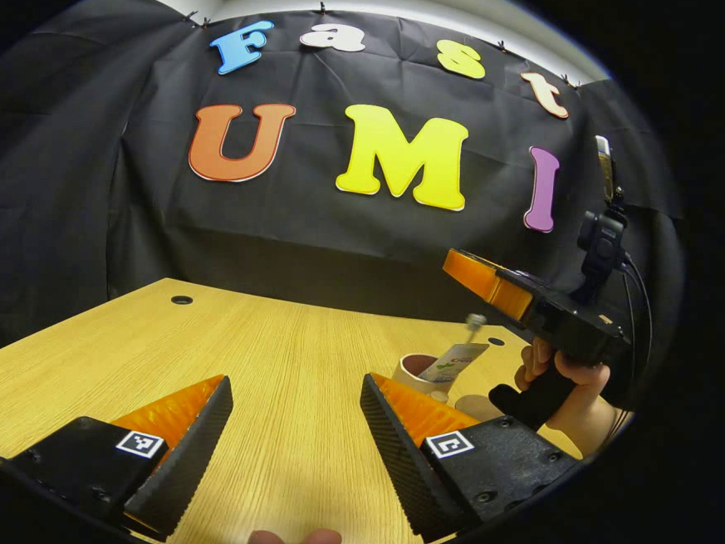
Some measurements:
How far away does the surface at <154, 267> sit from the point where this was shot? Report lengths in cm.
58.1 cm.
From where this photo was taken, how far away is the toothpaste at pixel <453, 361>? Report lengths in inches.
Close to 9.8 in.
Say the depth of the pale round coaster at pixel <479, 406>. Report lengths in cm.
The pale round coaster at pixel <479, 406> sits about 33.1 cm away.
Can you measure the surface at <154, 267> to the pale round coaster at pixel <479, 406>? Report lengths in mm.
Around 845 mm.
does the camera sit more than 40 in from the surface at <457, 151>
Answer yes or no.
No
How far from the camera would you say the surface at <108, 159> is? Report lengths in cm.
41.5 cm.
